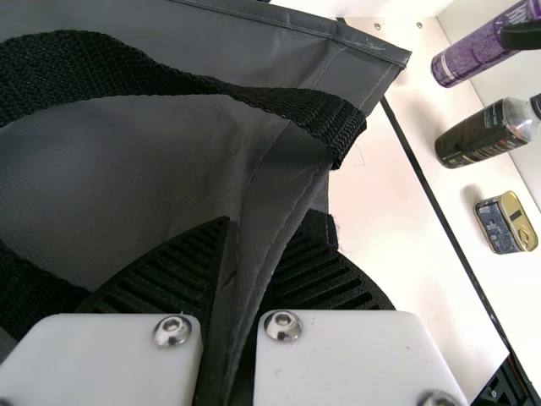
| pixel (470, 98) compared to pixel (484, 35), nearer | pixel (484, 35) |
| farther from camera (pixel (478, 288) vs pixel (221, 114)) | pixel (478, 288) |
| pixel (425, 270) depth (from camera) | 0.47 metres |
| pixel (467, 40) camera depth | 0.49 metres |
| pixel (422, 84) z-depth | 0.61 metres |
| pixel (478, 288) to pixel (425, 270) dist | 0.12 metres |
